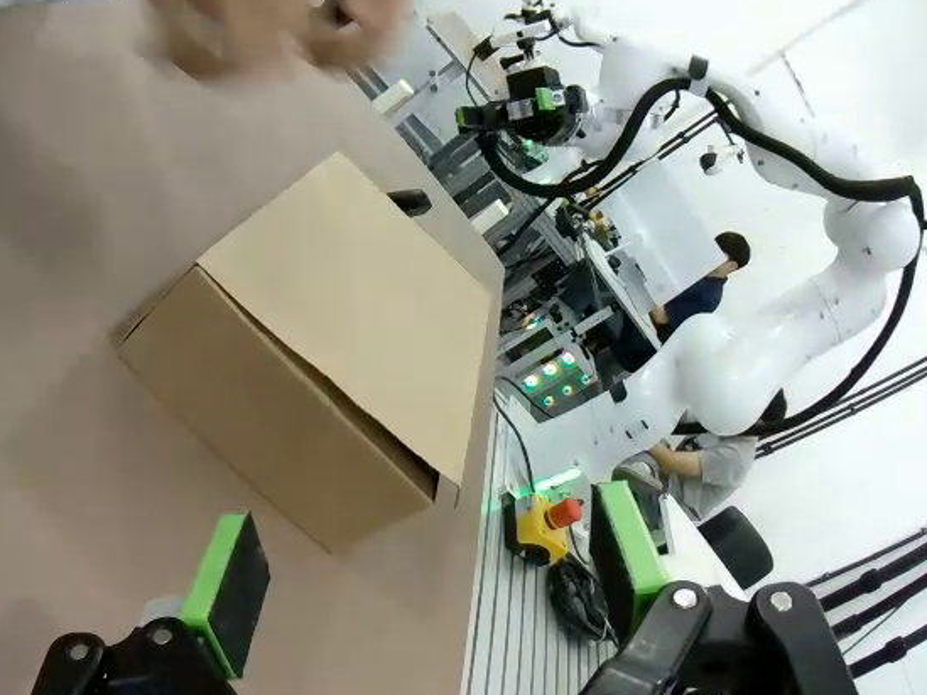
Q: Looking at the picture, what's the actual width of the box? Use m.
A: 0.184 m
Q: Estimate the camera's range to the box. Use m.
A: 0.310 m
